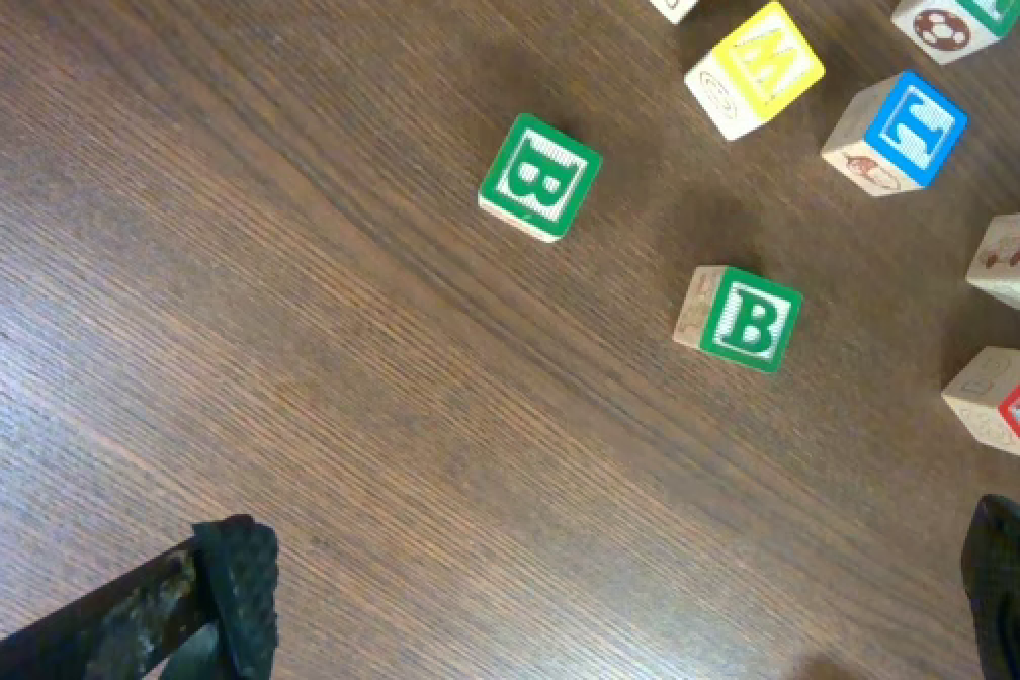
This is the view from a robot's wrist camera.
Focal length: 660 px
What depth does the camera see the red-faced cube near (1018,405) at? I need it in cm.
24.1
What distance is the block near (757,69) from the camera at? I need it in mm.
215
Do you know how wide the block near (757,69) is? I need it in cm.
3.9
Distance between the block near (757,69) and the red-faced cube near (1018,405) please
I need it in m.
0.156
